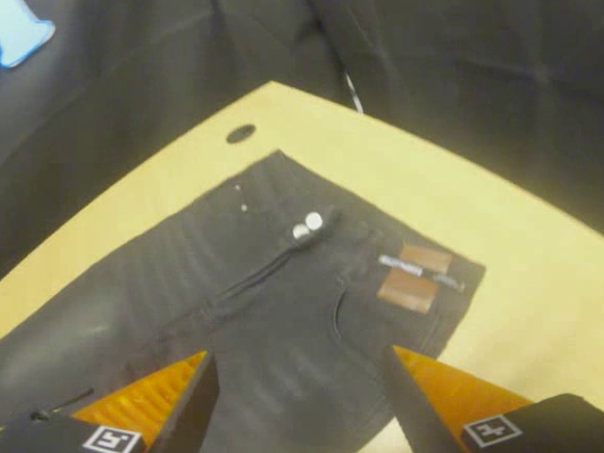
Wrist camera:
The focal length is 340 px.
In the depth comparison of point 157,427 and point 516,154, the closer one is point 157,427.
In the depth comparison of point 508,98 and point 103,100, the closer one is point 508,98.
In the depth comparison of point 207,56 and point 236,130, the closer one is point 236,130.
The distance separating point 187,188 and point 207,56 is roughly 49.8 centimeters.
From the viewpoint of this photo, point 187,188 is 50.3 centimeters away.
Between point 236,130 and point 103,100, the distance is 42.6 centimeters.
